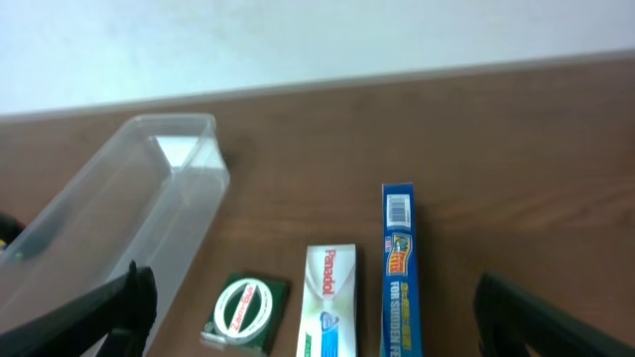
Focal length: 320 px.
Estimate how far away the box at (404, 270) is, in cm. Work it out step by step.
Actual span ≈ 2.3 cm
Opposite edges: (383, 270), (417, 270)
Span in pixels = 417 − 383 = 34 px
Distance = focal length × actual span / span in pixels = 320 × 2.3 / 34 = 21.6 cm
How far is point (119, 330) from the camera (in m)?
0.08
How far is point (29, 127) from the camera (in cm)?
66.7
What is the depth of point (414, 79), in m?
0.57
